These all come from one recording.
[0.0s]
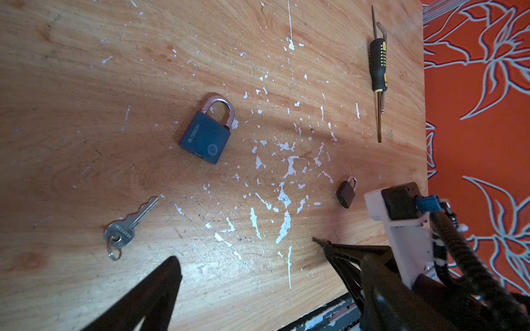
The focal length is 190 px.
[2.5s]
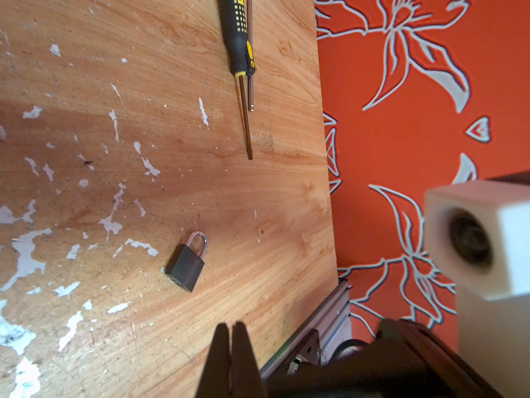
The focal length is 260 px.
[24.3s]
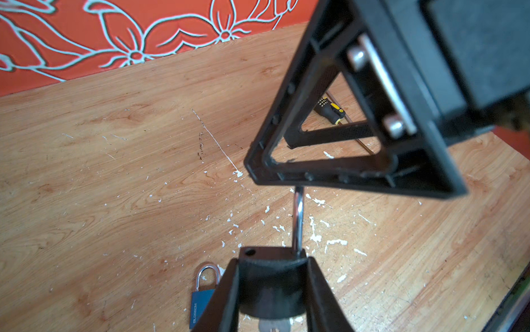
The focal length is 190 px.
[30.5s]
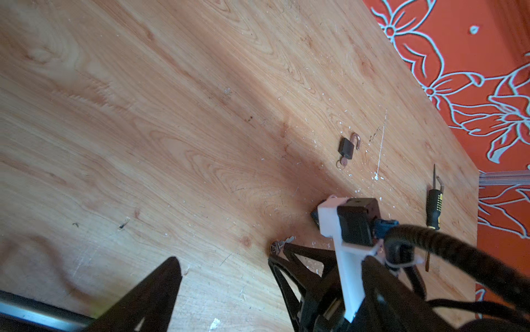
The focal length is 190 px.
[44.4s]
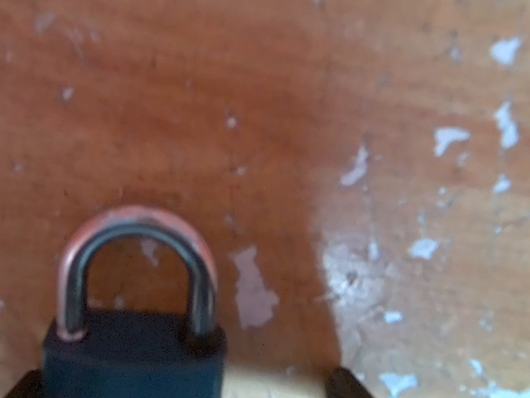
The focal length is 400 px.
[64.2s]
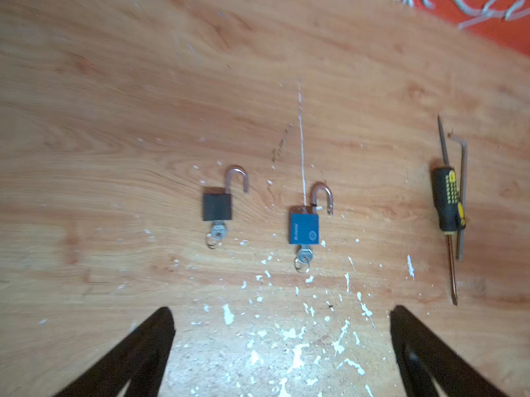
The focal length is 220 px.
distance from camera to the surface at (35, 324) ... 222 mm
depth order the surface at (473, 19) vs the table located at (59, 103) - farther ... the surface at (473, 19)
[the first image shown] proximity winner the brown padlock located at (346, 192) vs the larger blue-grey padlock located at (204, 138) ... the larger blue-grey padlock
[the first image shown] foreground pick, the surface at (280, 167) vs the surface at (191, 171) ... the surface at (191, 171)
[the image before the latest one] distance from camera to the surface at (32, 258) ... 78 mm
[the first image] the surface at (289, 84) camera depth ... 254 mm
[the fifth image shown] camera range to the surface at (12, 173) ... 70 mm
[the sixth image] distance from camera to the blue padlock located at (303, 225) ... 270 mm
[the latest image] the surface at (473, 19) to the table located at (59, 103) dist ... 668 mm
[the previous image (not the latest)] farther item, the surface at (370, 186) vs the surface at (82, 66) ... the surface at (370, 186)
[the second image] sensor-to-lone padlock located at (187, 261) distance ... 232 mm
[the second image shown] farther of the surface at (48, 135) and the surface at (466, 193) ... the surface at (48, 135)
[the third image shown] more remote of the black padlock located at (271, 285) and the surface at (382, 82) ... the black padlock located at (271, 285)
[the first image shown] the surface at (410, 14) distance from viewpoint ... 535 mm
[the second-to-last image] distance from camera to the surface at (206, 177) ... 79 mm
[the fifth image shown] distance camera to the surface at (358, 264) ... 94 mm
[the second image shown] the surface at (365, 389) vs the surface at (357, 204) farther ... the surface at (357, 204)
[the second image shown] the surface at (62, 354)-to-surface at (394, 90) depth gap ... 441 mm
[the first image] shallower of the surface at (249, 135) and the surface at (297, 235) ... the surface at (249, 135)
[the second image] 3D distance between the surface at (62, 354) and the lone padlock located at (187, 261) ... 106 mm
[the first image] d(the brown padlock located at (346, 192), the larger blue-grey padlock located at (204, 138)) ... 235 mm
